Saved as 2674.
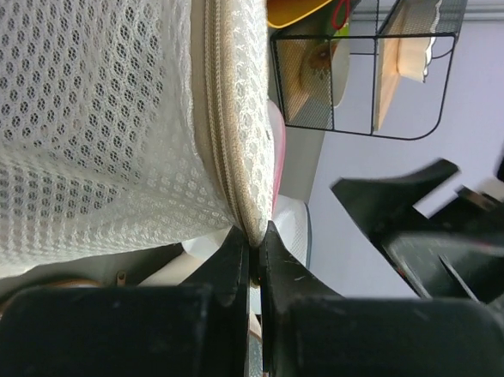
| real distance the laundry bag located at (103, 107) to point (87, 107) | 8 mm |
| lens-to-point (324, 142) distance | 904 mm |
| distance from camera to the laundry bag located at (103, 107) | 139 mm |
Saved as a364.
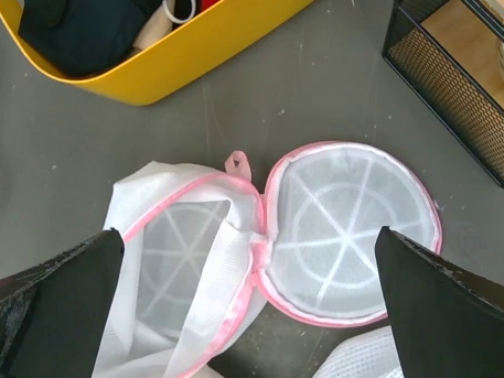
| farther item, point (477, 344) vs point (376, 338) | point (376, 338) |
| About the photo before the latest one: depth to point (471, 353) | 30 mm |
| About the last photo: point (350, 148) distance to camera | 373 mm |
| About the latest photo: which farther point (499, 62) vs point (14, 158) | point (14, 158) |
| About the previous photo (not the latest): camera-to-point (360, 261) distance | 853 mm |
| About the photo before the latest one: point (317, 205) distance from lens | 892 mm |
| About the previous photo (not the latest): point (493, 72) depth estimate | 745 mm |
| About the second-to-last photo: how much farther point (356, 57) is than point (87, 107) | 736 mm |
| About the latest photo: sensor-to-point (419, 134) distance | 383 mm |
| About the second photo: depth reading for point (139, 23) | 324 mm |
